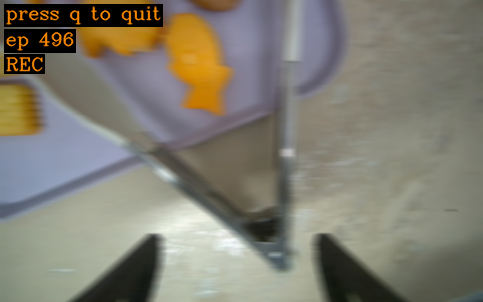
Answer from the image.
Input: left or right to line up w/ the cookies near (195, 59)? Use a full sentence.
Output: For alignment with the cookies near (195, 59), the direction of travel is left.
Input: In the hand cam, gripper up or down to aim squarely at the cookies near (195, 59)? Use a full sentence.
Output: To be aimed dead at the cookies near (195, 59), I should move in my camera view up.
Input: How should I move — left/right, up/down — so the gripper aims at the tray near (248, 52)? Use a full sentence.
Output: In the plane at right angles to the fingers, the tool must move to align with the tray near (248, 52) by 6 millimeters right and 92 millimeters up.
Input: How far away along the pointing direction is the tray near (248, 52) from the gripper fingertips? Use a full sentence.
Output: Moving straight along its axis, the tool tip reaches the level of the tray near (248, 52) after 83 millimeters.
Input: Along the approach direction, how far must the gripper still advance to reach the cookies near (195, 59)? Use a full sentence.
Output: The forward distance from the fingertips along the tool axis to the cookies near (195, 59) is 62 millimeters.
